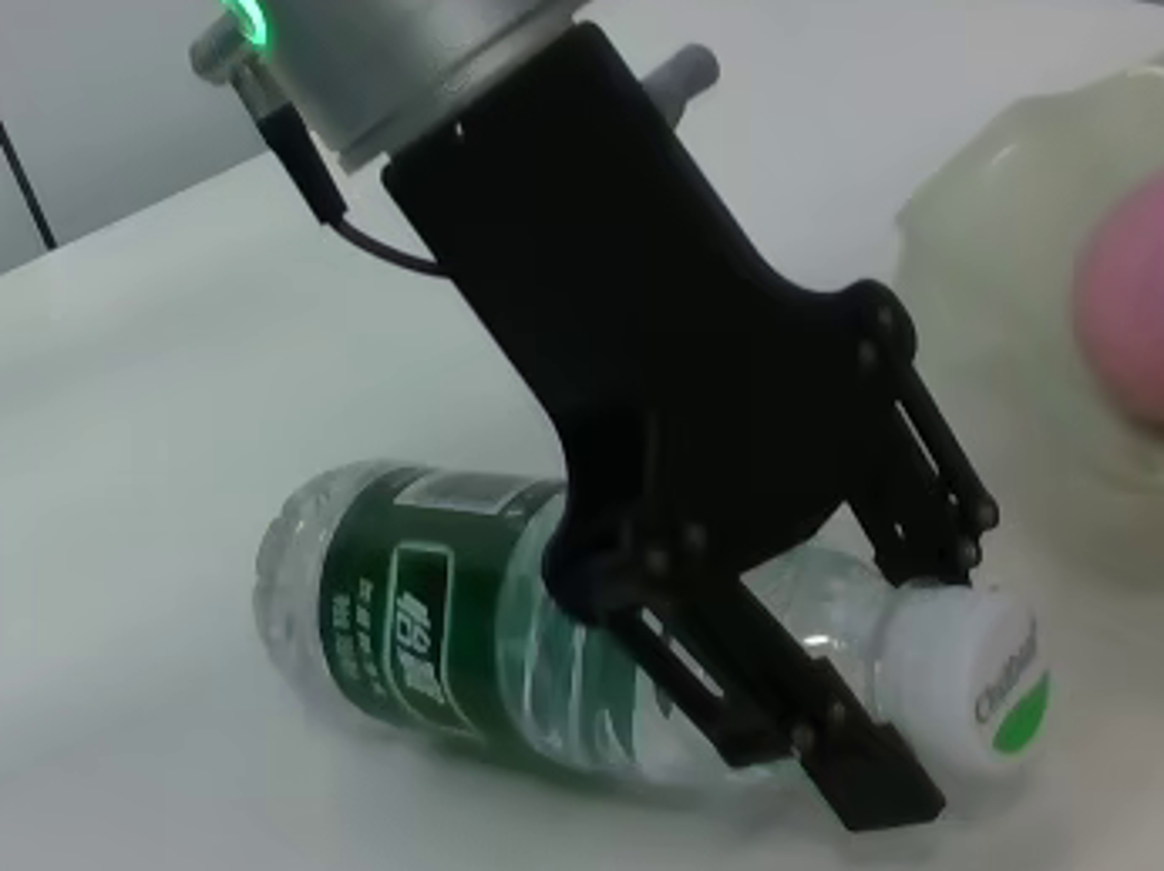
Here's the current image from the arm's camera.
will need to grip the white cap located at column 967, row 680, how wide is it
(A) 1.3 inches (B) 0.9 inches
(A) 1.3 inches
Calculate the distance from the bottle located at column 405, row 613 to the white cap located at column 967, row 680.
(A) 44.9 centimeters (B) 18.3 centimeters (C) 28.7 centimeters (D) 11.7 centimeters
(D) 11.7 centimeters
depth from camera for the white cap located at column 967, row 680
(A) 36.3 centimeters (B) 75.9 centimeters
(A) 36.3 centimeters
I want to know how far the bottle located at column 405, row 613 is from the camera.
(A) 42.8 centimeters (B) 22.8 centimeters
(A) 42.8 centimeters
